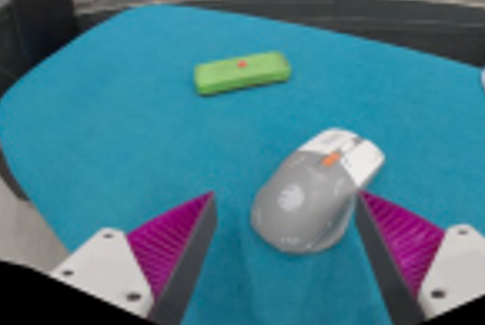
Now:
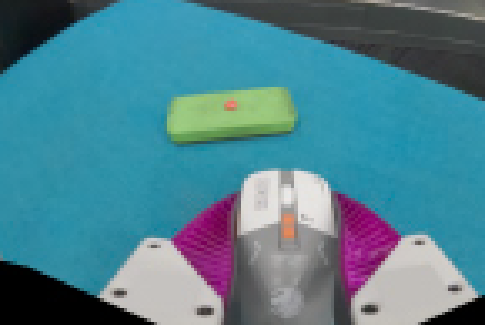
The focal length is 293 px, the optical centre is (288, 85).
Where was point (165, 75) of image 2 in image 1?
[183, 56]
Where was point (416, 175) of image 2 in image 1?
[384, 101]
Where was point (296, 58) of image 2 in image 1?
[283, 37]
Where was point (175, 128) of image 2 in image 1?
[203, 83]
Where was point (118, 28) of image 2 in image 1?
[131, 29]
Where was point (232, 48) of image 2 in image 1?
[232, 34]
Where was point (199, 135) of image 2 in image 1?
[221, 86]
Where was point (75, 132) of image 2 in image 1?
[114, 101]
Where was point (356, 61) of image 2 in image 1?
[330, 36]
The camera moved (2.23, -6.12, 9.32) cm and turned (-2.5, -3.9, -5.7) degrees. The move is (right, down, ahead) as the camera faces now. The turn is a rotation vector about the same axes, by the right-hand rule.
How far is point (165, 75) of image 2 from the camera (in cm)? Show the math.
Match in image 1: (183, 56)
Lens distortion: too large to triangulate
Depth by eye ≈ 31.0 cm
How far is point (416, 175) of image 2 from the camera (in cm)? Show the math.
Match in image 1: (384, 101)
Lens distortion: too large to triangulate
Depth by eye ≈ 22.6 cm
